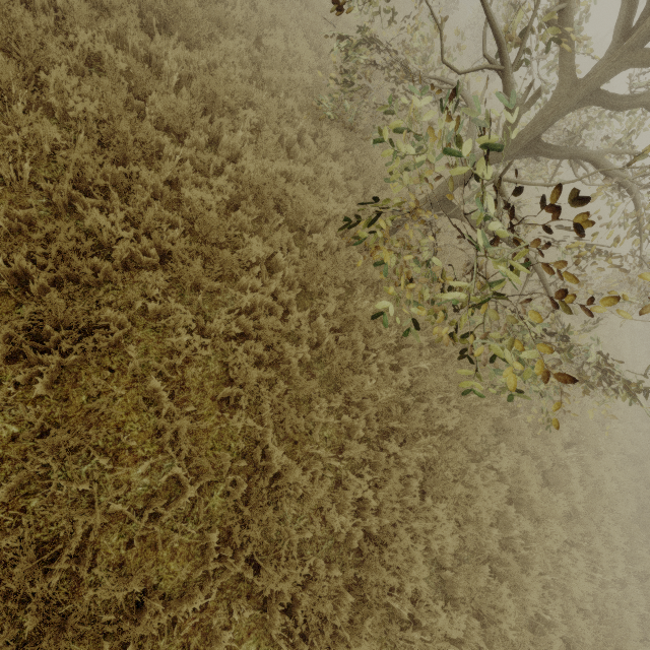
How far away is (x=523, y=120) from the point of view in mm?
15172

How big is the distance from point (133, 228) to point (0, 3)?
367 cm

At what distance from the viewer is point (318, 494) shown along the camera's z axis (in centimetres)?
412

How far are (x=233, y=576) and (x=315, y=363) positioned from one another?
287 cm

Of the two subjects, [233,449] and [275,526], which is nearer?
[275,526]

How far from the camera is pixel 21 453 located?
124 inches

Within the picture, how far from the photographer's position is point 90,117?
14.4 ft

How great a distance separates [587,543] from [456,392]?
447cm

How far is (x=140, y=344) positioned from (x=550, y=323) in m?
6.23

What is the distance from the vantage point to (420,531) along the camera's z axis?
15.4ft

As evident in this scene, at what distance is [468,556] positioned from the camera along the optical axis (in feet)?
17.8

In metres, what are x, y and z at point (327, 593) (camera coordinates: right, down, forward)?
(0.03, 3.20, 3.88)

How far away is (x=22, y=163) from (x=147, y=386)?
291 centimetres

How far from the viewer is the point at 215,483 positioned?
3914 millimetres

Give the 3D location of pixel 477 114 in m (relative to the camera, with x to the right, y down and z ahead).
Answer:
(0.85, -1.17, 1.81)

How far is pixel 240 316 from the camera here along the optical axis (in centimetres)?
455

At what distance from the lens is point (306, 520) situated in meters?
4.20

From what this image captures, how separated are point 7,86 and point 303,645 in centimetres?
759

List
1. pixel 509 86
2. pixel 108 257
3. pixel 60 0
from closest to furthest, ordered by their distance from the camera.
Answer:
pixel 509 86, pixel 108 257, pixel 60 0

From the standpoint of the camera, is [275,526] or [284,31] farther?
[284,31]

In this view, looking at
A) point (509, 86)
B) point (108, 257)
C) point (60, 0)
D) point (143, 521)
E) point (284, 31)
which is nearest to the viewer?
point (143, 521)

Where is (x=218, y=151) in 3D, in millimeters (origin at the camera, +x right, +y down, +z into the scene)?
(-1776, -2897, 5438)

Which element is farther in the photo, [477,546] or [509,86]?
[477,546]
